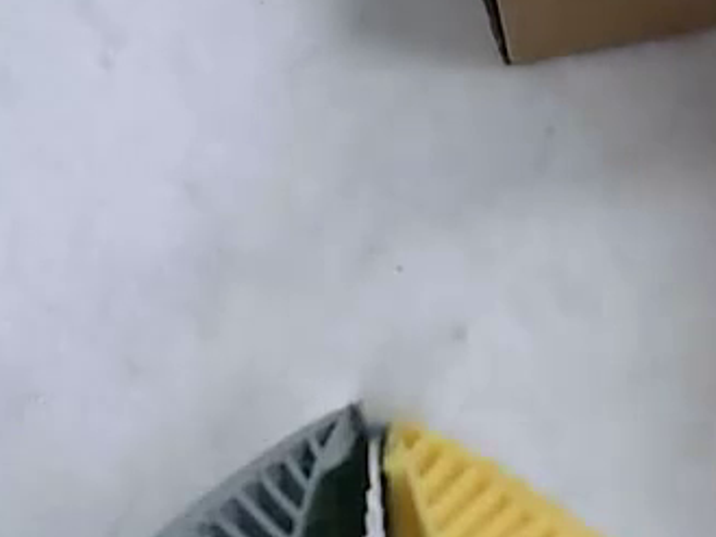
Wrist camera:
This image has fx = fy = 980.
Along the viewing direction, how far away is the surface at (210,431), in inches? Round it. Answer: About 8 inches.
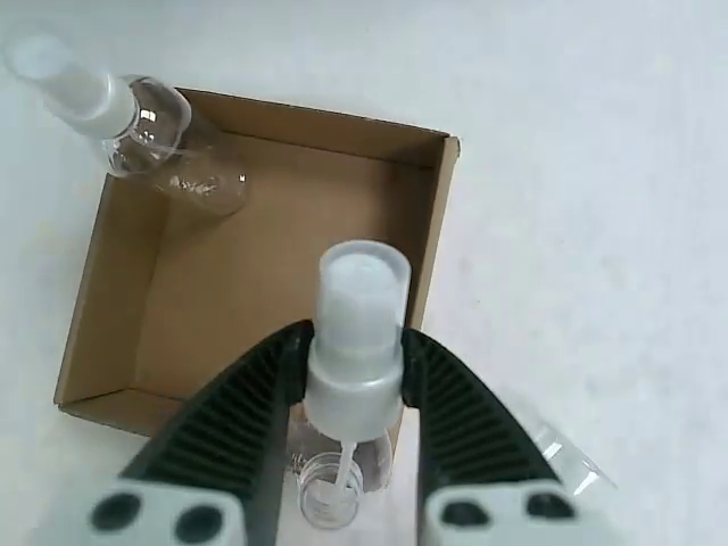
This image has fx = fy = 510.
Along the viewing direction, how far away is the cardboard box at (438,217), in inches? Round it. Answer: About 8 inches.
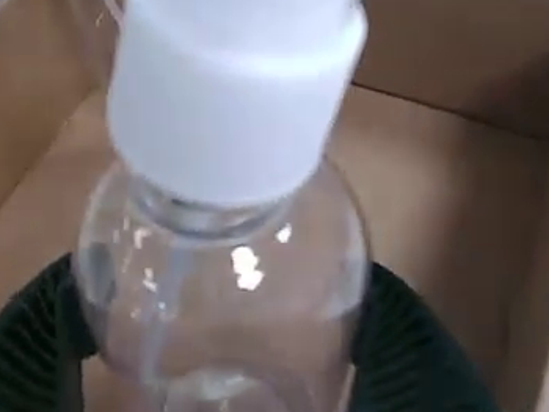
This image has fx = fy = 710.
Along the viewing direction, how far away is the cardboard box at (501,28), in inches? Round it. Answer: About 8 inches.
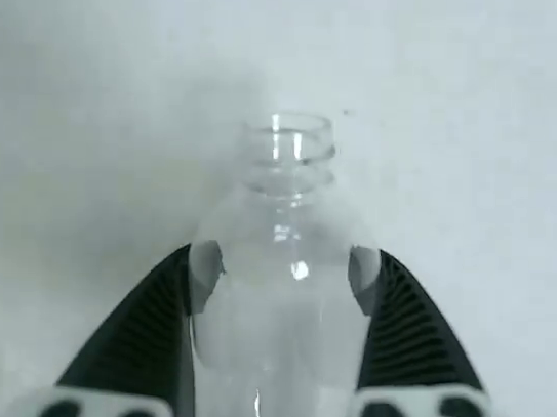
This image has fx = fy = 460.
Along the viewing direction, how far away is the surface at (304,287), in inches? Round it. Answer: About 5 inches.
